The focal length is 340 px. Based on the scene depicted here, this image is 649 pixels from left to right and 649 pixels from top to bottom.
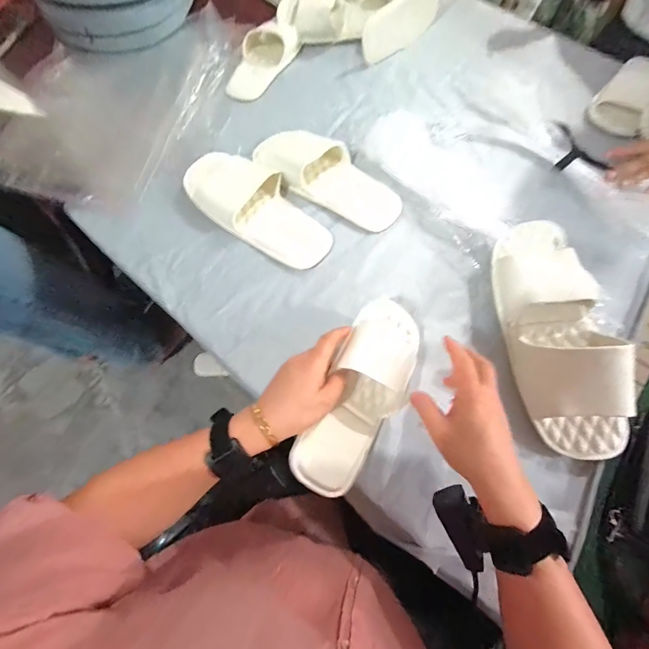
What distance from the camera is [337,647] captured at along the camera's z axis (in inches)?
10.91

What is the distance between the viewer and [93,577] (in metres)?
0.281

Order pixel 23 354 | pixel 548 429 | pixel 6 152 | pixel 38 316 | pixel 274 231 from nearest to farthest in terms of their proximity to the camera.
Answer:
pixel 548 429 → pixel 274 231 → pixel 6 152 → pixel 38 316 → pixel 23 354

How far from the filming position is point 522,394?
1.399 feet

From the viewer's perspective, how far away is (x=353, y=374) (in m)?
0.415

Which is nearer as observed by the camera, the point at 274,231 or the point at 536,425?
the point at 536,425

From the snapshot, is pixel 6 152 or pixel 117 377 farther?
pixel 117 377

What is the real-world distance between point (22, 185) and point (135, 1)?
41.7 centimetres

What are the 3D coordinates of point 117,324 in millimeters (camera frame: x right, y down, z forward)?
(-528, 1, 884)

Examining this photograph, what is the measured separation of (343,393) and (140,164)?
1.673 ft

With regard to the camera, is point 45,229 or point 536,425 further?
point 45,229

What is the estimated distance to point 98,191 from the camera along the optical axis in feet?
1.911

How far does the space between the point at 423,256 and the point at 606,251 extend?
0.299m

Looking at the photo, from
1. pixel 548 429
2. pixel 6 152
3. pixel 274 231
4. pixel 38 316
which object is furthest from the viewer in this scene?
pixel 38 316

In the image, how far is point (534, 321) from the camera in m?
0.436

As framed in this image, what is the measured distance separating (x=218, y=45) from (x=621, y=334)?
2.747 ft

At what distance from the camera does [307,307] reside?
48.9 cm

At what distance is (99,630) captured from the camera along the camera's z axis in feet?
0.754

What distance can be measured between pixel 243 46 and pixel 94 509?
812 millimetres

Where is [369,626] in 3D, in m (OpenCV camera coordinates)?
(0.041, 0.274, 0.312)

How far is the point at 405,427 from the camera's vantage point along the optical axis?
1.414 feet

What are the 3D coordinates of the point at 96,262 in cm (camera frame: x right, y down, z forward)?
(-49.3, -13.5, 74.7)

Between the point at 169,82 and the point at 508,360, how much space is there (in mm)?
802
